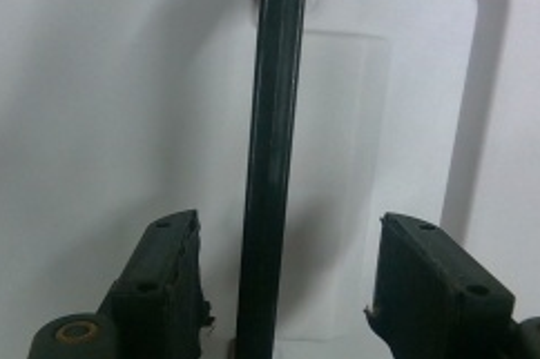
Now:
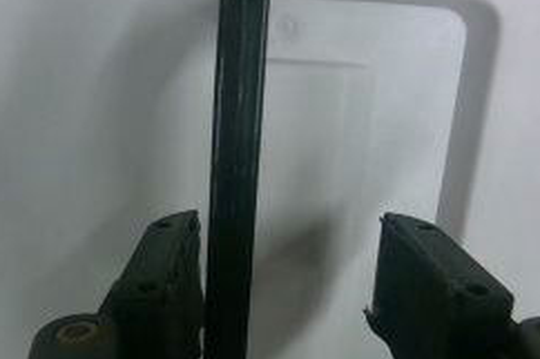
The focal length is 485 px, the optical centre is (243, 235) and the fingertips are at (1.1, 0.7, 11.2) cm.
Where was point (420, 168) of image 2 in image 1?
[431, 142]
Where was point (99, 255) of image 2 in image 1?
[117, 236]
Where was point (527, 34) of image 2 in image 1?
[535, 9]
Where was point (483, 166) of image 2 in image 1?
[490, 141]
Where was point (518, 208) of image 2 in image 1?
[523, 185]
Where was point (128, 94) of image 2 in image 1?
[158, 68]
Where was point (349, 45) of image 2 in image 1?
[367, 17]
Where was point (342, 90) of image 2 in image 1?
[360, 60]
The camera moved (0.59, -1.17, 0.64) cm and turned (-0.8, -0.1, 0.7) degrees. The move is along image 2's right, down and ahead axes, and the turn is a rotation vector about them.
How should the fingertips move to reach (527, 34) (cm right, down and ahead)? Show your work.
In image 1: (535, 9)
Lens distortion: small
Without the rotation = (535, 9) rotated by (0.8, 0.1, -0.7) degrees = (535, -3)
Shift in y = -3 − 34 = -37 px
Pixels from centre = -3 − 235 = -238 px
Depth = (focal length × move down − pixels from centre × move ahead) / shift = (485 × (-1.17) − (-238) × 0.64) / (-37) = (-567.45 − (-152.32)) / (-37) = -415.13 / (-37) = 11.2 cm
Right of the camera ≈ 6.7 cm
Down from the camera ≈ -4.7 cm
Offset = (right, down, depth) − fingertips = (6.7, -4.7, 11.2) − (1.1, 0.7, 11.2) = (5.6, -5.4, 0.0) cm
Would closing now pinch that exact spot? no
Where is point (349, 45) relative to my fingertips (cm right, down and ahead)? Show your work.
In image 1: (367, 17)
Lens distortion: small
Without the rotation = (367, 17) rotated by (0.8, 0.1, -0.7) degrees = (366, 7)
Shift in y = 7 − 45 = -38 px
Pixels from centre = 7 − 235 = -228 px
Depth = (focal length × move down − pixels from centre × move ahead) / shift = (485 × (-1.17) − (-228) × 0.64) / (-38) = (-567.45 − (-145.92)) / (-38) = -421.53 / (-38) = 11.1 cm
Right of the camera = (x − centre x) × depth / focal length = (349 − 243) × 11.1 / 485 = 2.4 cm
Down from the camera = (y − centre y) × depth / focal length = (45 − 235) × 11.1 / 485 = -4.3 cm
Offset = (right, down, depth) − fingertips = (2.4, -4.3, 11.1) − (1.1, 0.7, 11.2) = (1.3, -5.0, -0.1) cm
Would closing now pinch that exact spot? no
